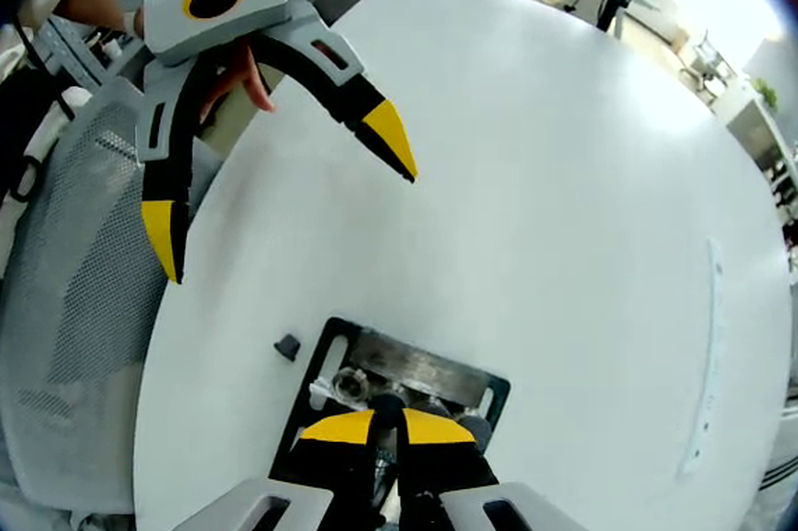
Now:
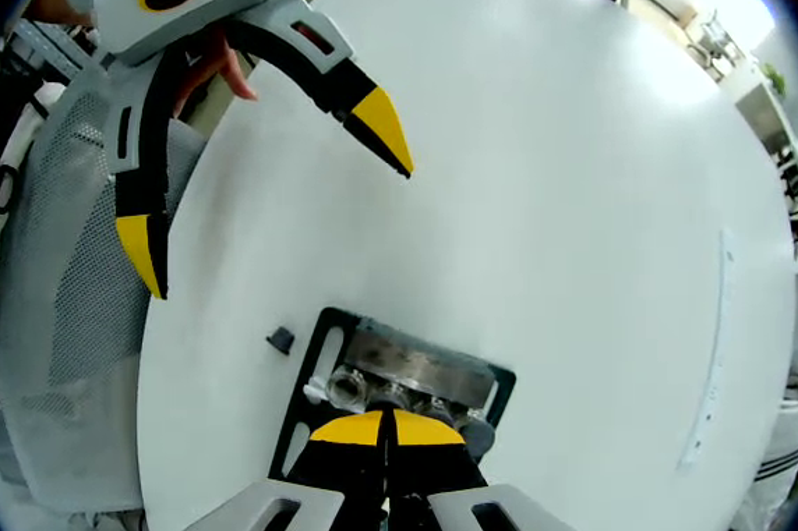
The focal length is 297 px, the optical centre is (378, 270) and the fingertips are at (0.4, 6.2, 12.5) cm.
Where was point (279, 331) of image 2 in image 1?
[286, 337]
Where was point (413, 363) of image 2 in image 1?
[413, 364]
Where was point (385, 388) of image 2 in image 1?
[387, 386]
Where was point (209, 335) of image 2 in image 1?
[218, 339]
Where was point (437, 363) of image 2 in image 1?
[435, 364]
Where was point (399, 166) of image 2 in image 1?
[404, 171]
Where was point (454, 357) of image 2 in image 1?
[451, 362]
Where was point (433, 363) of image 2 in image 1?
[431, 364]
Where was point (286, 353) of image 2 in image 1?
[291, 359]
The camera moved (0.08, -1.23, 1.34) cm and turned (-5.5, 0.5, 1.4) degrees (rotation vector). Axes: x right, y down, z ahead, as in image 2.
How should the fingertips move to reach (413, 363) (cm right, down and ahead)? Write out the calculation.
In image 1: (413, 364)
Lens distortion: small
Without the rotation = (413, 364) rotated by (5.5, -0.5, -1.4) degrees = (411, 333)
Disparity in y = 333 - 363 = -30 px
Pixels from centre = 333 - 270 = 63 px
Depth = (focal length · move down - pixels from centre · move ahead) / disparity = (297 · (-1.23) - 63 · 1.34) / (-30) = (-365.31 - 84.42) / (-30) = -449.73 / (-30) = 15.0 cm
Right of the camera ≈ 1.9 cm
Down from the camera ≈ 4.9 cm
From the fingertips = (right, down, depth) - fingertips = (1.9, 4.9, 15.0) - (0.4, 6.2, 12.5) = (1.5, -1.3, 2.5) cm
Between the fingers? no
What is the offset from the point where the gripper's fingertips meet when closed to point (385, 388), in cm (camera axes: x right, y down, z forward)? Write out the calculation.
In image 1: (387, 386)
Lens distortion: small
Without the rotation = (387, 386) rotated by (5.5, -0.5, -1.4) degrees = (387, 354)
Disparity in y = 354 - 388 = -34 px
Pixels from centre = 354 - 270 = 84 px
Depth = (focal length · move down - pixels from centre · move ahead) / disparity = (297 · (-1.23) - 84 · 1.34) / (-34) = (-365.31 - 112.56) / (-34) = -477.87 / (-34) = 14.1 cm
Right of the camera ≈ 0.4 cm
Down from the camera ≈ 5.9 cm
From the fingertips = (right, down, depth) - fingertips = (0.4, 5.9, 14.1) - (0.4, 6.2, 12.5) = (0.0, -0.3, 1.6) cm
Between the fingers? no
